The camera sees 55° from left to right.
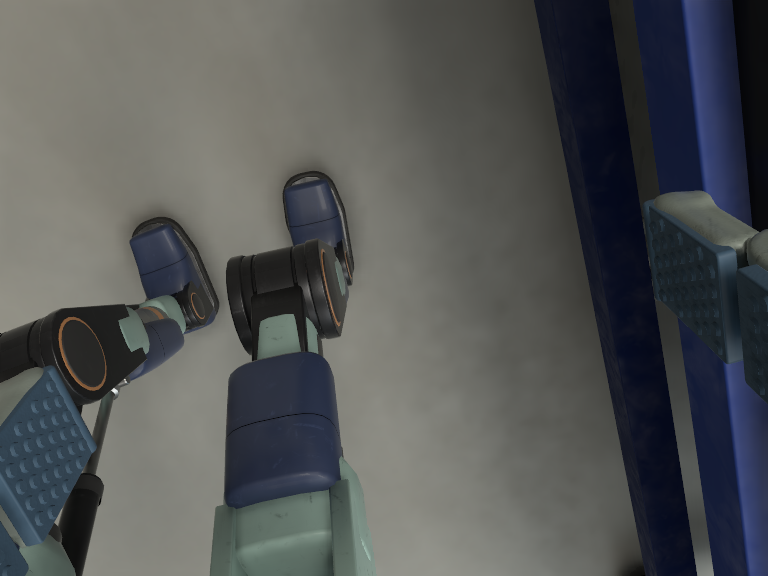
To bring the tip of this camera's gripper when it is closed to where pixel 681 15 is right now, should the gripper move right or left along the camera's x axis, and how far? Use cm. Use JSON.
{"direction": "right", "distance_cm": 13.4}

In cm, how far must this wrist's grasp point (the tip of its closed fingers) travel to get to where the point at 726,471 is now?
34.4

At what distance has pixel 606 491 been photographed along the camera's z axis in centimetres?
143.3

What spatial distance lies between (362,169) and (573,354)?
1.650 ft

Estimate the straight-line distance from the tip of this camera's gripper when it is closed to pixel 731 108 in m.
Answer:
0.24

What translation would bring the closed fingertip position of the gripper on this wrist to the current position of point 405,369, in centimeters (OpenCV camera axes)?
(4.5, 13.4, 112.5)

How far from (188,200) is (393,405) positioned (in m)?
0.51

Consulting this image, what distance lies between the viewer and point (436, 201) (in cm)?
117.5

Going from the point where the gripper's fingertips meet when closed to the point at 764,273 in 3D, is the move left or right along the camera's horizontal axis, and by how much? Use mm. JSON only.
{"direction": "right", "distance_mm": 70}

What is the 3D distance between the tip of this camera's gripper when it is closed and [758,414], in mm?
313

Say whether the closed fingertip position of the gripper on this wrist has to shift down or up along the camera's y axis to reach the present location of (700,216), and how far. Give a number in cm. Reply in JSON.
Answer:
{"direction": "up", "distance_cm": 2.4}

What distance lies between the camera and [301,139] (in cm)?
112.3

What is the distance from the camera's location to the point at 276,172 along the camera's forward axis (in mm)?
1142

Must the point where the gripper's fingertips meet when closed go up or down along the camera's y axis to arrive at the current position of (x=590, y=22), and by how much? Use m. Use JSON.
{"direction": "up", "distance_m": 0.295}

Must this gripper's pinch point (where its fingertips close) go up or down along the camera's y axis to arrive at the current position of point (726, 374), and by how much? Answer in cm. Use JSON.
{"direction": "down", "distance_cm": 3.6}

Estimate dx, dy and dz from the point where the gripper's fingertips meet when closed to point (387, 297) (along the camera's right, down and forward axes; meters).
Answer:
(0.013, 0.006, 1.067)

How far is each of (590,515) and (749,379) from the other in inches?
56.42

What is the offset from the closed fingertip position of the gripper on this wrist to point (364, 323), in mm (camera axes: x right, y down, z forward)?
(-27, 51, 1084)

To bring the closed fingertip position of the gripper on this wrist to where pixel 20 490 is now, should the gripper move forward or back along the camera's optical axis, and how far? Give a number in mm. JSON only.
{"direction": "back", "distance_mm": 26}

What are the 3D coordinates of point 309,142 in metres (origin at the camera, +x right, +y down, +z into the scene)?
(-0.114, -0.223, 1.126)
